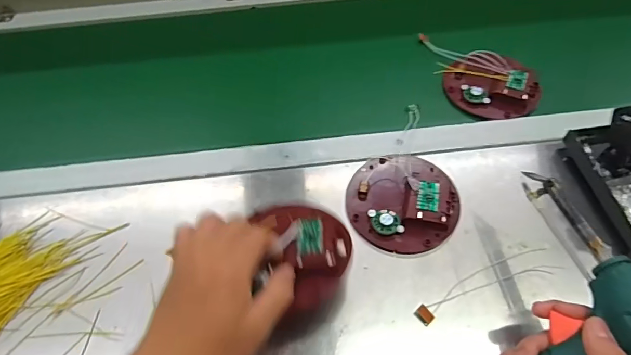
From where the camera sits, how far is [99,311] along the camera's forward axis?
41.3 centimetres

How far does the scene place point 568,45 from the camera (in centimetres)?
89.5

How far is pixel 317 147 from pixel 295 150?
0.092 feet

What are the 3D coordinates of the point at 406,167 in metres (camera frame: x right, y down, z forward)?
(0.104, -0.012, 0.475)

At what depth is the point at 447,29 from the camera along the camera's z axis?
1.030 meters

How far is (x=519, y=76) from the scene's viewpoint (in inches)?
21.46

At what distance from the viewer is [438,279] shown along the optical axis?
41.3cm

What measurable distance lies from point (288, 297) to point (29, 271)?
0.309m

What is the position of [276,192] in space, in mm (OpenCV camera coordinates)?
(-89, 35, 955)

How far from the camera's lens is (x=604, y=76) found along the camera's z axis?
0.860 meters

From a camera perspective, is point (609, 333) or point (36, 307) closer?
point (609, 333)

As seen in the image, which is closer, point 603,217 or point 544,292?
point 544,292

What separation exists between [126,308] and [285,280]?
0.194 metres

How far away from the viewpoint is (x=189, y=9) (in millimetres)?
726

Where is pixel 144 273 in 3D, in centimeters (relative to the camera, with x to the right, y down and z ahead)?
(-17.8, 10.0, 43.2)

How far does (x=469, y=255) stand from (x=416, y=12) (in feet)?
2.624

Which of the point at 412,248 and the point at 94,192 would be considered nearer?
the point at 412,248

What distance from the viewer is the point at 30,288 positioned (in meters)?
0.431

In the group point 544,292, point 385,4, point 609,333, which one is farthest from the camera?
point 385,4

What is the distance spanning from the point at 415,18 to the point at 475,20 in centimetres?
14.7

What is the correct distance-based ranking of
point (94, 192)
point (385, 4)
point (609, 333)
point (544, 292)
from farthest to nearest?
point (385, 4), point (94, 192), point (544, 292), point (609, 333)

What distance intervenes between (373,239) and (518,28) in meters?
0.769

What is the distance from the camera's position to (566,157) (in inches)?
19.45
